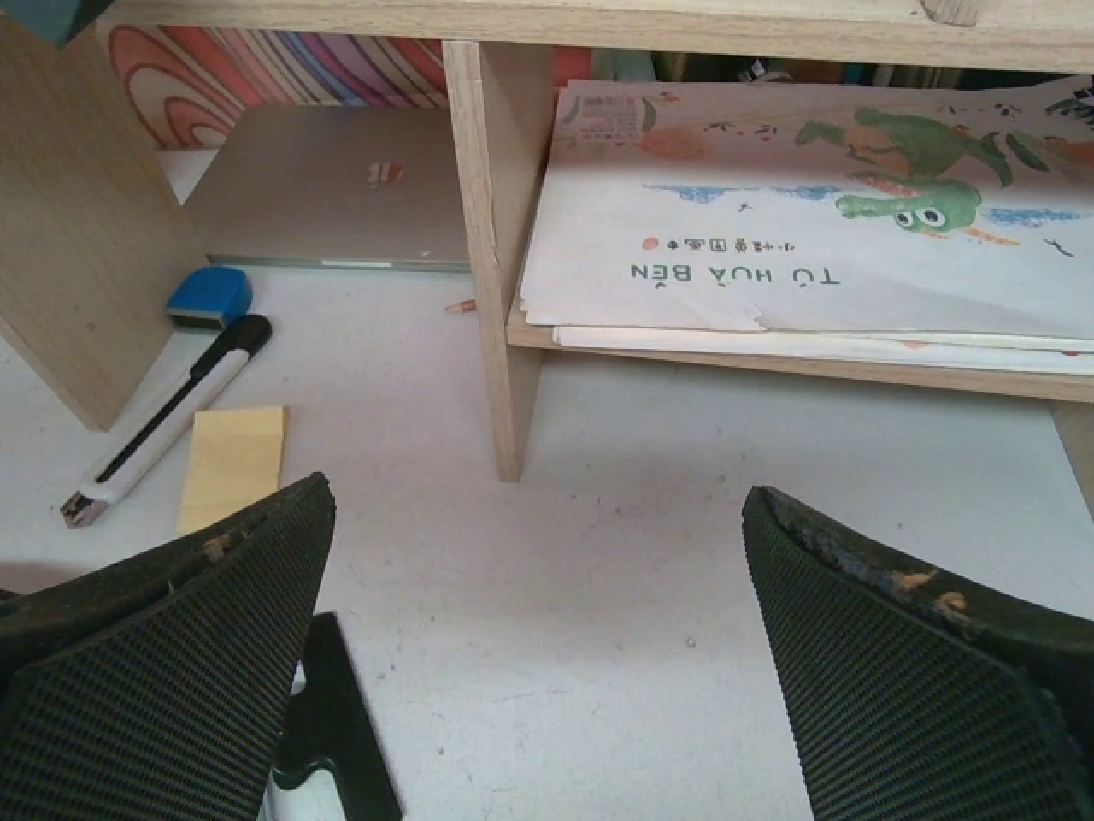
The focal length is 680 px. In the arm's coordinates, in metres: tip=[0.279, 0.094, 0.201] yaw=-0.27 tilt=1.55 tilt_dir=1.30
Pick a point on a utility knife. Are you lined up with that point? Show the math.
Utility knife: at (163, 419)
Spot straight below the gripper: (553, 729)
Error right in the image ≈ -0.230 m
Error up in the image ≈ 0.164 m
Image right, in the arm's axes = (cos(yaw), sin(yaw)) = (cos(-0.27), sin(-0.27)) = (0.964, -0.267)
Image up, in the arm's axes = (-sin(yaw), cos(yaw)) = (0.267, 0.964)
Move = error right · image right + error up · image up = -0.230 · (0.964, -0.267) + 0.164 · (0.267, 0.964) = (-0.178, 0.220) m
Target = tip + move = (0.279, 0.094) + (-0.178, 0.220) = (0.101, 0.314) m
Distance to move = √((-0.178)² + 0.220²) = 0.283 m
Lined up (within 0.02 m)? 0.283 ≥ 0.02, so no
